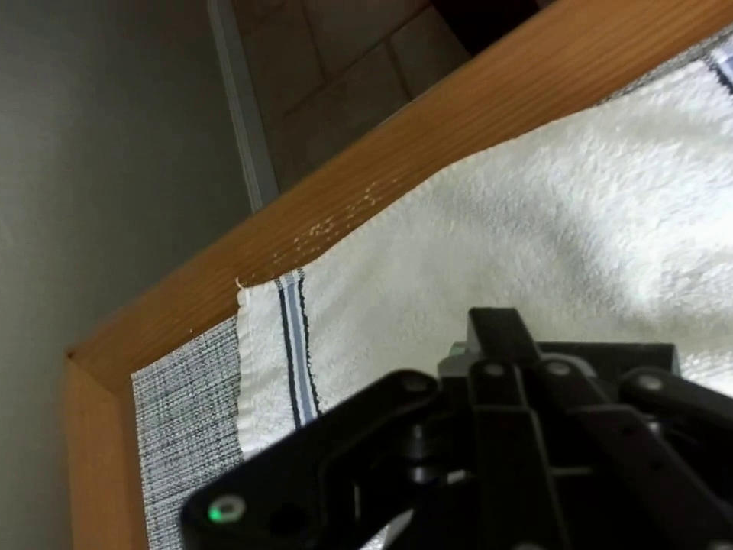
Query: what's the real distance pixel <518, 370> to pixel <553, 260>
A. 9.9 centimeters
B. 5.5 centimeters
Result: A.
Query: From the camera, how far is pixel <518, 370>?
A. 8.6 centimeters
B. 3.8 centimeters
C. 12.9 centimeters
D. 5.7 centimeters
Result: C.
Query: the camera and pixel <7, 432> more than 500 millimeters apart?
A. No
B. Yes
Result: B.
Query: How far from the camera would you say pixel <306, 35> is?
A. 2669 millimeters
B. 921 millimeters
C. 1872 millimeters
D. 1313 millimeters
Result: D.
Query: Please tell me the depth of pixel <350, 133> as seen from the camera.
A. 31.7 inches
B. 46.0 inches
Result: B.
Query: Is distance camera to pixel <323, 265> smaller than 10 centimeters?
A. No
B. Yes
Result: A.
